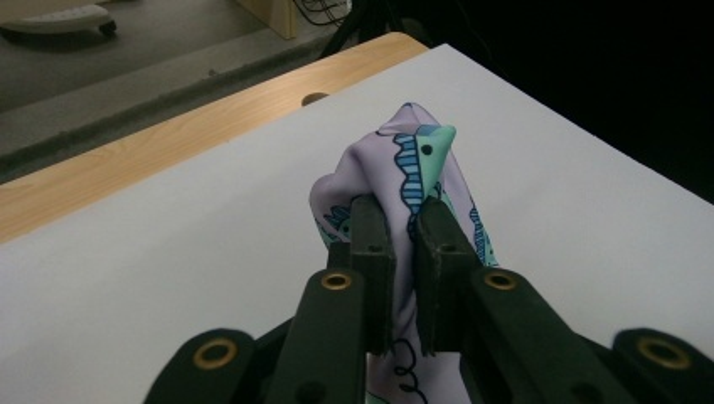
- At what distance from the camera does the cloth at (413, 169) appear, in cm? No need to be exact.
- 11 centimeters
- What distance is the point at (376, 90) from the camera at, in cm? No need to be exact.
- 50 centimeters
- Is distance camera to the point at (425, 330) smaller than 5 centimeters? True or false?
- false
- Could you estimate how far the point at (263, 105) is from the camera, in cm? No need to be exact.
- 49 centimeters
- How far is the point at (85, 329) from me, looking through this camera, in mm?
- 282 millimeters
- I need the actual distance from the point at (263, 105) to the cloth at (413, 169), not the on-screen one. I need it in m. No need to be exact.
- 0.43 meters
